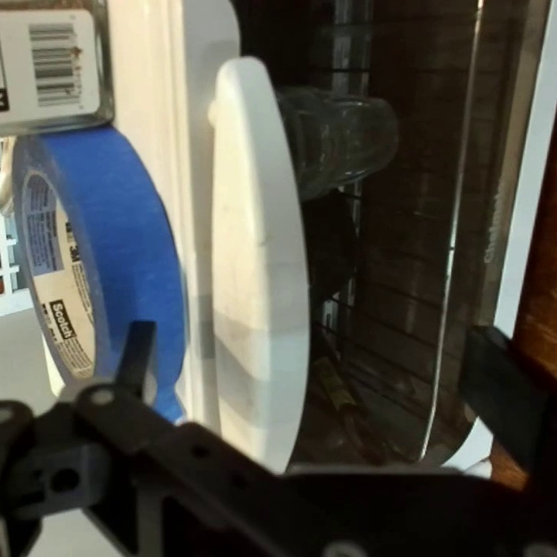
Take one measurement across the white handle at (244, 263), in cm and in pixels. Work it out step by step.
True size ≈ 2.7 cm
Opposite edges: (210, 263), (306, 265)
Size in the image = √((306 − 210)² + (265 − 263)²) = 96 px
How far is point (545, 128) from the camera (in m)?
0.24
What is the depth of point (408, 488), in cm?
9.2
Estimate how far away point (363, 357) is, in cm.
32.0
